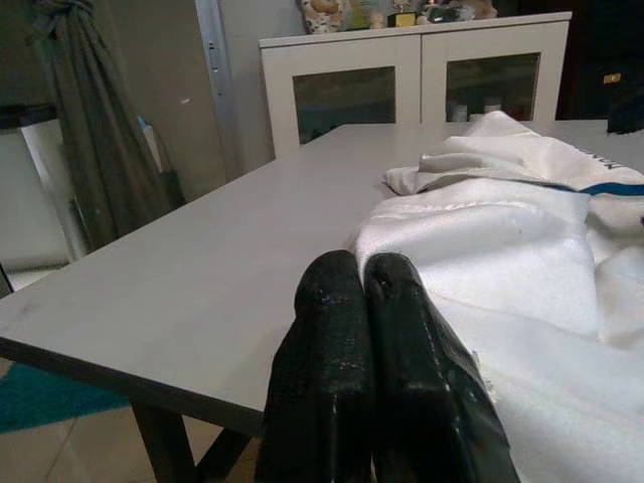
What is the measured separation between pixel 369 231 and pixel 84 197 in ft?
4.01

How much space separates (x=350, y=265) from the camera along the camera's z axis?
8.6cm

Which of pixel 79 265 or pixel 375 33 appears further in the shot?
pixel 375 33

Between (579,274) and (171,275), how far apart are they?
0.25 m

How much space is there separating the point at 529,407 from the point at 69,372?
0.745 ft

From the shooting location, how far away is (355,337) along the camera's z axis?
64mm

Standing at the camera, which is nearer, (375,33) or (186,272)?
(186,272)

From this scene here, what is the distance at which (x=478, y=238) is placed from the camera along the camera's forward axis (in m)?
0.12

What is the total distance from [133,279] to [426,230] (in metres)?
0.24

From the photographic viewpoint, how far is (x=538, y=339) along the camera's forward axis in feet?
0.34

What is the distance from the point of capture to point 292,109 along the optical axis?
929 mm

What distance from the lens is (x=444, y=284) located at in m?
0.11

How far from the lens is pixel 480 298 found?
0.370ft

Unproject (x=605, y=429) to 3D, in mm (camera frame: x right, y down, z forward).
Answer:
(53, 36, 77)

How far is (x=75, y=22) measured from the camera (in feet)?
3.22

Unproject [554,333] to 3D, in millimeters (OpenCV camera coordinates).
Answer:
(61, 25, 109)

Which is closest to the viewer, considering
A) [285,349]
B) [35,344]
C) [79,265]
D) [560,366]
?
[285,349]

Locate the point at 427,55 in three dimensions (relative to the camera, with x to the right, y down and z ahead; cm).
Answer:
(22.9, -41.9, 93.3)

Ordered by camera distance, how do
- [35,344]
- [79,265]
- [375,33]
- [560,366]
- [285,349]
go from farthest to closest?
[375,33] → [79,265] → [35,344] → [560,366] → [285,349]

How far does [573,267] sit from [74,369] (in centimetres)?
23.7

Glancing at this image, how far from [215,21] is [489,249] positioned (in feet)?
4.25

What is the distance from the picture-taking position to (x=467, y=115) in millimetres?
1074
